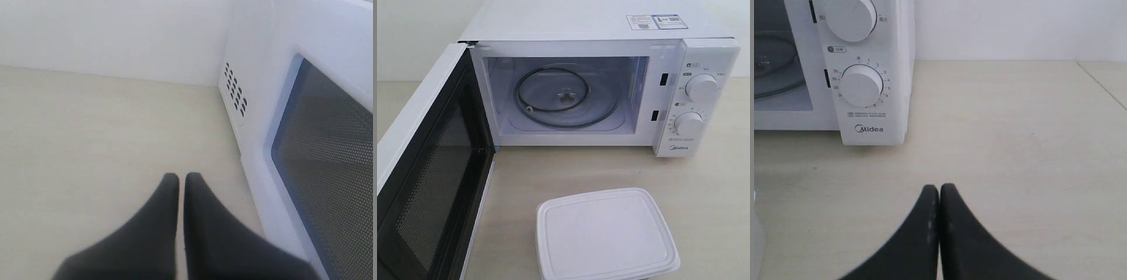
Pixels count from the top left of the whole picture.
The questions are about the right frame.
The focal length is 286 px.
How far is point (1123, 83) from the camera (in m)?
0.60
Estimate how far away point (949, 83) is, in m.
0.58
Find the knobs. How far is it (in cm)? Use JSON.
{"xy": [862, 86], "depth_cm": 31.6}
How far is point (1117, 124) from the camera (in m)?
0.47
